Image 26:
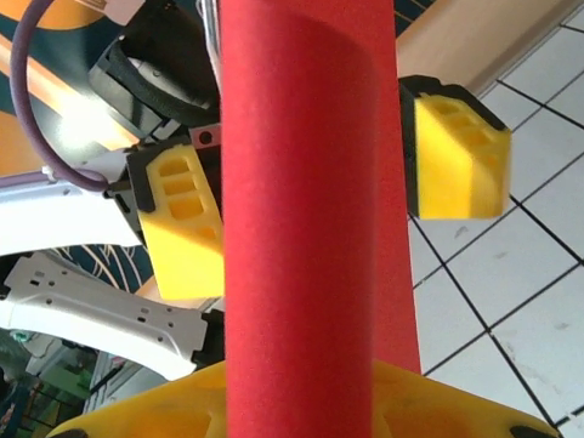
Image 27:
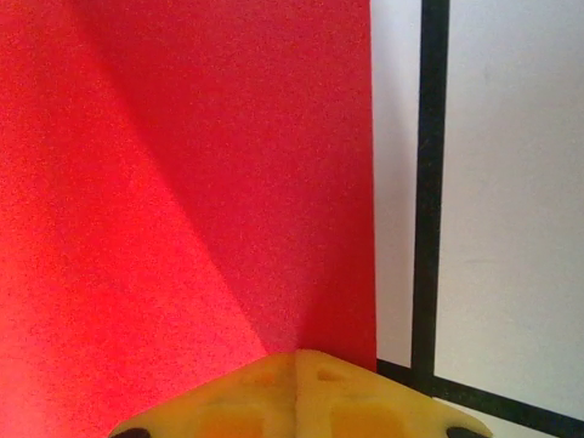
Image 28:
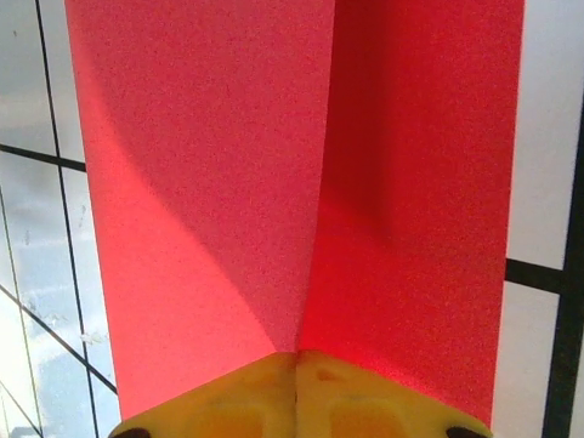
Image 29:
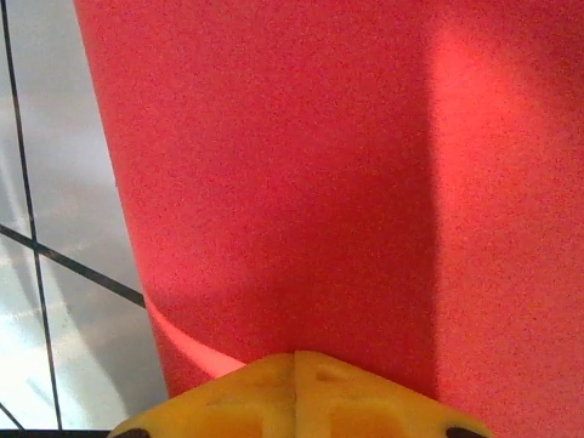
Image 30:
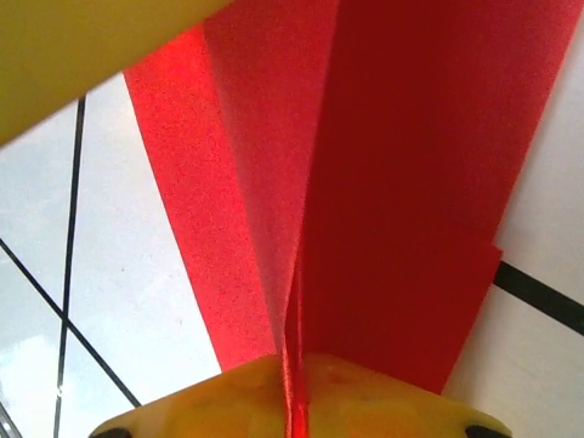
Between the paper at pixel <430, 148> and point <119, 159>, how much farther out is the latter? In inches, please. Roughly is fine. 2
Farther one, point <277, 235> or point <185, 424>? point <277, 235>
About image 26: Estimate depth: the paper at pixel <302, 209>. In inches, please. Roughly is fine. 2
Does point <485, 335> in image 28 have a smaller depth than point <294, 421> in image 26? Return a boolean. false
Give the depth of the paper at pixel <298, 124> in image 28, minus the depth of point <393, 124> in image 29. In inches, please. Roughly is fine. 1
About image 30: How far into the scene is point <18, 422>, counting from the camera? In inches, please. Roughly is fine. 9
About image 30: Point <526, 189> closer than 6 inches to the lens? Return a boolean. true
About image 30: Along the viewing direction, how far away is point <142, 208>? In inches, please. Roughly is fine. 5
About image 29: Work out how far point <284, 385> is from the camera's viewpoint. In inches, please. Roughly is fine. 3
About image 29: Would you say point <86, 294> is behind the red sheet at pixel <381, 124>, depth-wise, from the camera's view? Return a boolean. true
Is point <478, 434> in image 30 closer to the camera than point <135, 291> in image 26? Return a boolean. true
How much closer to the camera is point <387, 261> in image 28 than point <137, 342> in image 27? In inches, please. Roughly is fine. 1
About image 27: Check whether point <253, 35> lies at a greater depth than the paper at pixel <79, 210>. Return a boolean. false
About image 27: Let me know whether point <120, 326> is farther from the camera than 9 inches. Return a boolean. false
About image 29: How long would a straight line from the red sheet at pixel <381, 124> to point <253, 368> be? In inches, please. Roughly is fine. 2
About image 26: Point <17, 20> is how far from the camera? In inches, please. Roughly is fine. 24
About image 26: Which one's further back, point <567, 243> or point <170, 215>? point <567, 243>
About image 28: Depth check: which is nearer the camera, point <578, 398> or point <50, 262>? point <578, 398>
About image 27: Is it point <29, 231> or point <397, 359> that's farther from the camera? point <29, 231>
